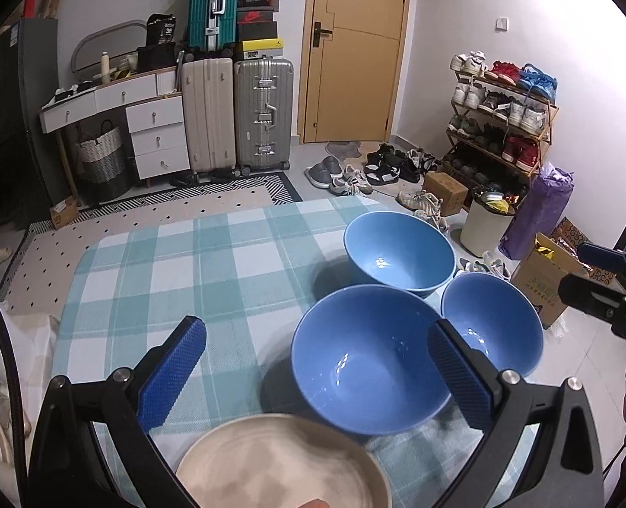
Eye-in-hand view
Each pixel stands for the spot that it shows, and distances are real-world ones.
measured distance the spot at <140, 317> to the spot at <285, 426>	26 centimetres.
camera-nearest of the spot at <132, 308> and the spot at <285, 426>	The spot at <285, 426>.
Euclidean the spot at <172, 235>–the spot at <132, 308>	18 centimetres.
the spot at <177, 71> camera range	104 centimetres.
farther one between the spot at <140, 317> and the spot at <489, 109>	The spot at <489, 109>.
3D dist the spot at <177, 71> to the spot at <390, 412>	163 centimetres.
the spot at <172, 235> vs the spot at <390, 412> closest	The spot at <390, 412>.
